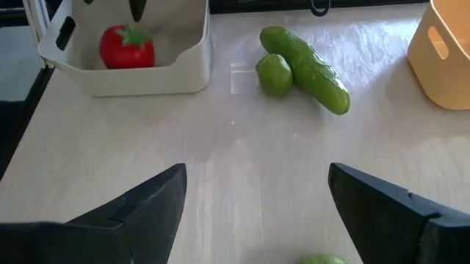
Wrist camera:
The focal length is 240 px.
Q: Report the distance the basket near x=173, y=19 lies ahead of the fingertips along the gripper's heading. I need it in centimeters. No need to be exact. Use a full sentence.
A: The forward offset of the basket near x=173, y=19 from the gripper's fingertips along the gripper's axis is 32 centimeters.
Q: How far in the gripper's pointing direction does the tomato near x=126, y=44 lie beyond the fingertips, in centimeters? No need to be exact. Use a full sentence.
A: The forward distance from the fingertips along the gripper's pointing direction to the tomato near x=126, y=44 is 22 centimeters.
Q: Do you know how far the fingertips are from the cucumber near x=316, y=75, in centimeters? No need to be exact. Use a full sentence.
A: Distance from the claw tips to the cucumber near x=316, y=75 is estimated at 22 centimeters.
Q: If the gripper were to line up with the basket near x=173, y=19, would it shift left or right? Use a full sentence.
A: With the gripper as reference, the basket near x=173, y=19 sits to the left.
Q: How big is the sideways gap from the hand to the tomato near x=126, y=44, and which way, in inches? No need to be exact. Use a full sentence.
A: Lining my fingers up with the tomato near x=126, y=44 takes a sideways move of 6 inches to the left.
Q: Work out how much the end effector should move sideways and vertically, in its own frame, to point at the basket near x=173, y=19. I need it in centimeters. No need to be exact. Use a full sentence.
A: The alignment correction needed for the basket near x=173, y=19 in the end effector's frame is 11 centimeters to the left and 9 centimeters up.
